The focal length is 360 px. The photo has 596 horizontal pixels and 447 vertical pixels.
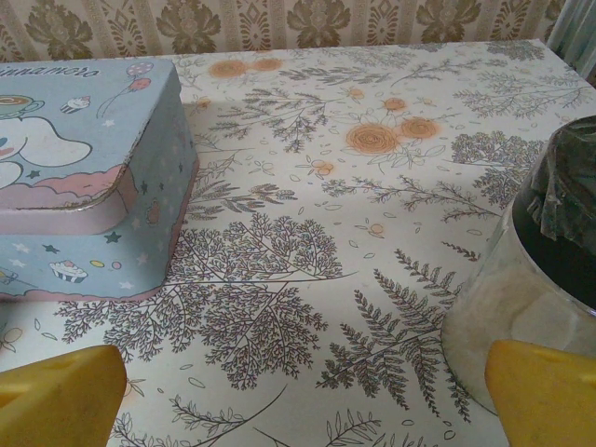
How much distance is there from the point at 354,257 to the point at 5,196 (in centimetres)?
16.8

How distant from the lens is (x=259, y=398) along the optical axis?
16.2cm

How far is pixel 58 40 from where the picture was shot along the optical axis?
15.78 inches

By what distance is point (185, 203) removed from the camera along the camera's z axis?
0.790 feet

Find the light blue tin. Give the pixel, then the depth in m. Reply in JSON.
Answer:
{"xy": [84, 177], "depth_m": 0.152}

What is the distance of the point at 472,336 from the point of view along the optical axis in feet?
0.48

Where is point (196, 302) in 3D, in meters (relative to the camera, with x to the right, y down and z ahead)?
(-0.056, 0.043, 0.196)

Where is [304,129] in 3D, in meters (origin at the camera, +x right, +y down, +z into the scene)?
(0.003, -0.076, 0.298)

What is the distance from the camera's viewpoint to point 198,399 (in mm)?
163

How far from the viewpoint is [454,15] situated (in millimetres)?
397

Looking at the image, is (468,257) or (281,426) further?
(468,257)

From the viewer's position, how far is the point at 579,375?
7.0 cm

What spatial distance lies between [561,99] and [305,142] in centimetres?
23.4

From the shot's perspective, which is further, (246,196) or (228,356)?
(246,196)

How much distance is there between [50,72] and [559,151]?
258mm

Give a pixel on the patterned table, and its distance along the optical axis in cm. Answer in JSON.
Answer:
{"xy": [307, 307], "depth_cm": 19.2}

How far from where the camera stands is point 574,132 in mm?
103

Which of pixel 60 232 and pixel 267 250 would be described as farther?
pixel 267 250

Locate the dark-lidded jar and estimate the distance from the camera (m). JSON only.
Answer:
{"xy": [530, 280], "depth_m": 0.108}

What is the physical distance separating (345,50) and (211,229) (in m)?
0.27
